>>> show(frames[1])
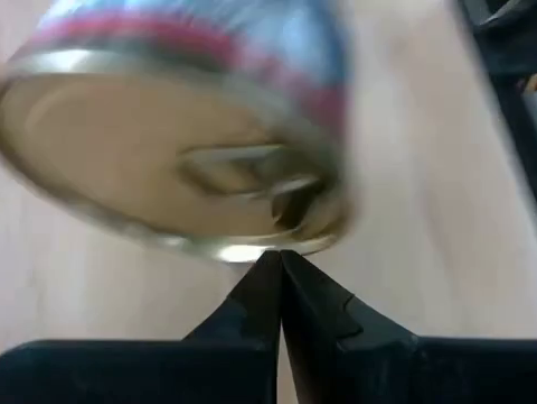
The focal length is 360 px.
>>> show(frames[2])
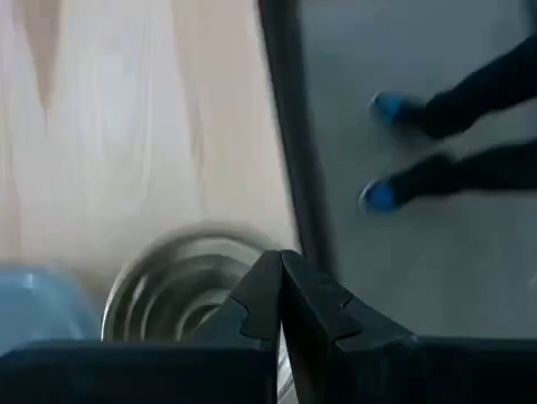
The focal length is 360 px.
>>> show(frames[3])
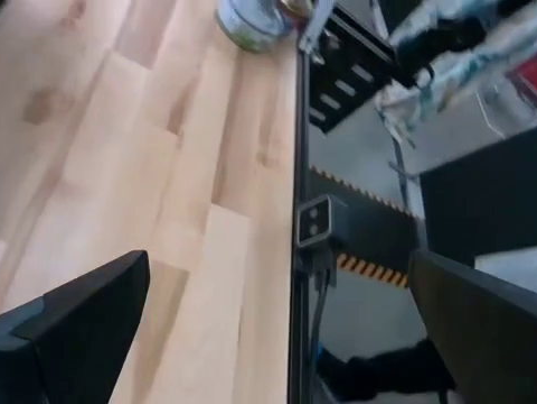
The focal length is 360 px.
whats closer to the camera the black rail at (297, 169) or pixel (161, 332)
Pixel (161, 332) is nearer.
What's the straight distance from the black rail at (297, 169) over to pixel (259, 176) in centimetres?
I get 6.1 centimetres.
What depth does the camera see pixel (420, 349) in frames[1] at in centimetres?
Maybe 3.6 centimetres.
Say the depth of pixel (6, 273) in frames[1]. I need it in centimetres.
Depth: 11.2 centimetres.
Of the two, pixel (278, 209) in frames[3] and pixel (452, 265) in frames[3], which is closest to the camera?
Going with pixel (452, 265) in frames[3].
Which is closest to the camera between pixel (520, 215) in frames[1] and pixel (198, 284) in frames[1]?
Should be pixel (198, 284) in frames[1].
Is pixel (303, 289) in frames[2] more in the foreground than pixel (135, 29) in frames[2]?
Yes.
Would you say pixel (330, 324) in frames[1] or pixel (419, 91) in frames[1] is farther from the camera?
Pixel (419, 91) in frames[1] sits farther back.
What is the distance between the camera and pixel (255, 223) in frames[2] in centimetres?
It's 20.4 centimetres away.
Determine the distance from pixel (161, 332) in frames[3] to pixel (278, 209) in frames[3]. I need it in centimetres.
roughly 17.1 centimetres
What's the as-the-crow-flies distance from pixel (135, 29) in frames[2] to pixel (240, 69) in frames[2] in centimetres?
Around 6.2 centimetres, point to point.
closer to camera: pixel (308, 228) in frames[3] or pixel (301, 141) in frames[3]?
I'd say pixel (308, 228) in frames[3].
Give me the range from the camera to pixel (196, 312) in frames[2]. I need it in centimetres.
That's 18.8 centimetres.
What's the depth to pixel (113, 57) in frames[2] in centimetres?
Estimated at 19.0 centimetres.
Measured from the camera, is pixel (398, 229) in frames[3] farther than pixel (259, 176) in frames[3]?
Yes.
